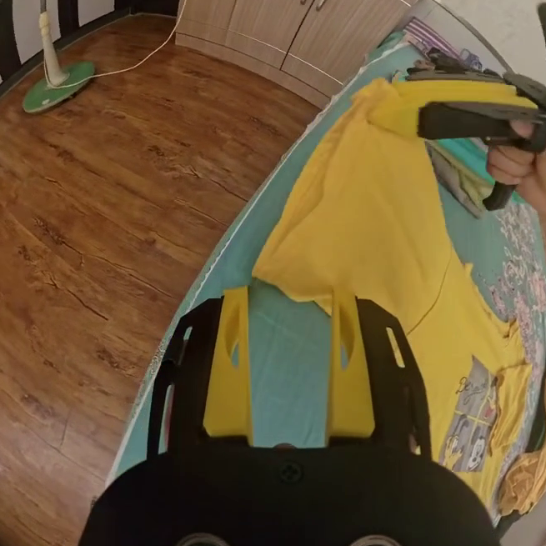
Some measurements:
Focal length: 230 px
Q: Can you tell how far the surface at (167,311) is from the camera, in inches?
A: 31.0 inches.
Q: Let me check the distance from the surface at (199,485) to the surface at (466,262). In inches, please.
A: 20.2 inches.
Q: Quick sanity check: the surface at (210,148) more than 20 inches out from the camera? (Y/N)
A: Y.
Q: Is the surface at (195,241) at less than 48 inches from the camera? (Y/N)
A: Y.
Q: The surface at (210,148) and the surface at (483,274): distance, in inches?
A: 44.6 inches.
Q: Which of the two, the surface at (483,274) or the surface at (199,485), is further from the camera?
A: The surface at (483,274).
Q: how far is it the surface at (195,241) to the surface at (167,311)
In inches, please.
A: 11.0 inches.
